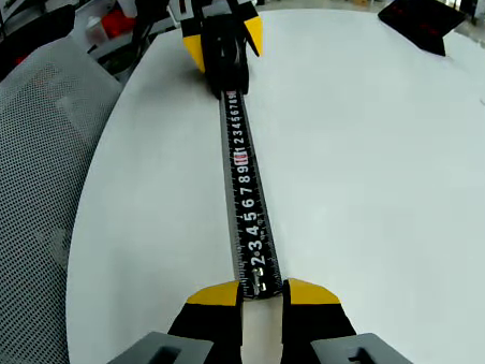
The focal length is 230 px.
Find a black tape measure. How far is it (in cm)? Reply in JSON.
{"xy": [259, 276], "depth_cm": 11.8}
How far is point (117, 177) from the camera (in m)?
0.189
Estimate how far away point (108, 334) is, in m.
0.103
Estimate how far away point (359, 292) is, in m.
0.119
